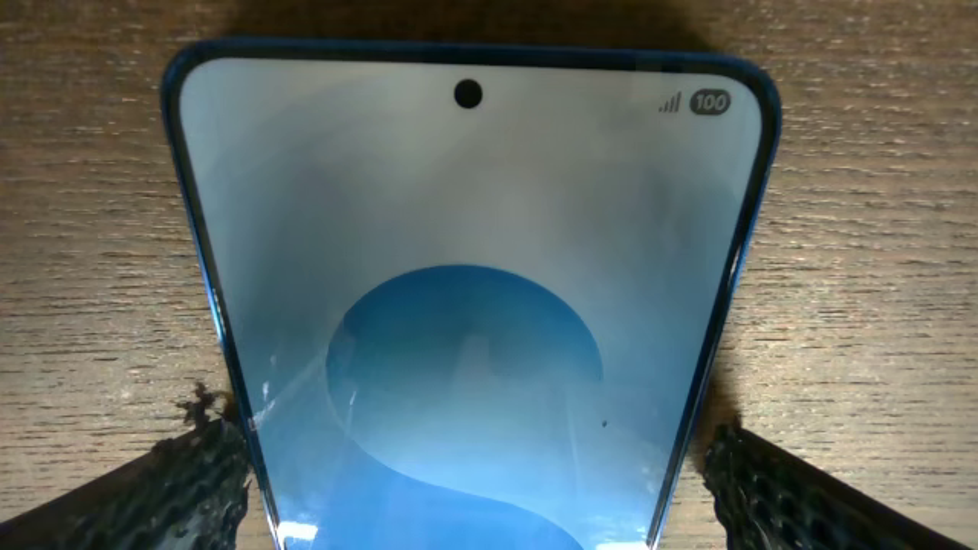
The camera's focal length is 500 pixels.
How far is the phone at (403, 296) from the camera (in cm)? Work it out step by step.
Physical size: about 7.6 cm
Endpoints: (208, 292), (729, 305)
Size in pixels = sqrt((729 - 208)^2 + (305 - 292)^2) = 521 px
Depth = focal length * physical size / size in pixels = 500 * 7.6 / 521 = 7.3 cm
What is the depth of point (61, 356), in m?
0.09
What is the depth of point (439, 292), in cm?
7.1
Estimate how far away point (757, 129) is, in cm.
6.1
